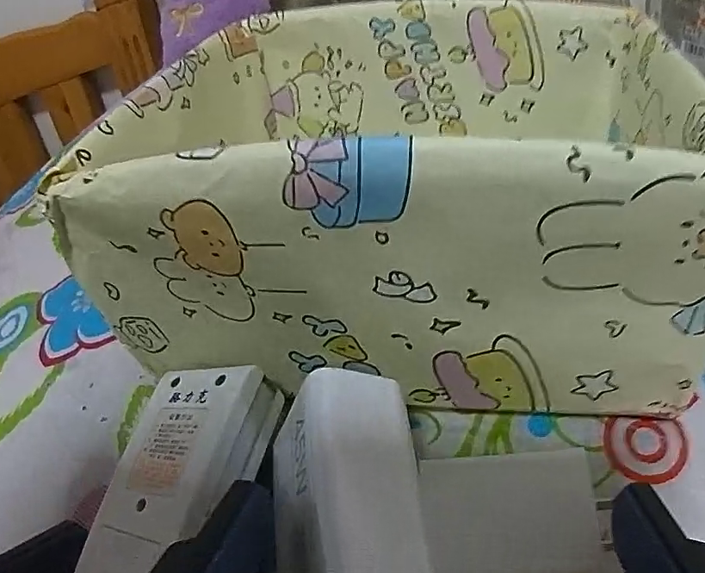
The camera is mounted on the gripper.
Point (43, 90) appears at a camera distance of 66.8 cm.
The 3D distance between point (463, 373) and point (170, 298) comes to 9.0 cm.
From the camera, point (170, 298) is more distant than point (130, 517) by 2.2 cm.
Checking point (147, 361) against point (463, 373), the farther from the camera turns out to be point (147, 361).
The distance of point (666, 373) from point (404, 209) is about 8.8 cm.
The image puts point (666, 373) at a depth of 12.9 cm.
